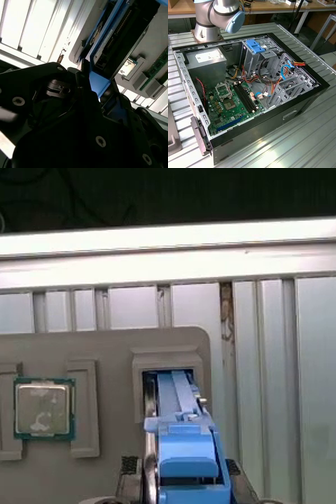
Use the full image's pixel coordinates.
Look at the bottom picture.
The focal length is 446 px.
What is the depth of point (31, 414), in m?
0.267
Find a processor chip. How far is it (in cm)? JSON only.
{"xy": [43, 409], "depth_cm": 26.6}
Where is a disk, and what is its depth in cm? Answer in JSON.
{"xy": [183, 450], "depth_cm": 13.3}
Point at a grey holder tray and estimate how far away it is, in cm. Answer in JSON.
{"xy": [102, 347], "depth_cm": 27.8}
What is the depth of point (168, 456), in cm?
13.1
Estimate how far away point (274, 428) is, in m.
0.290
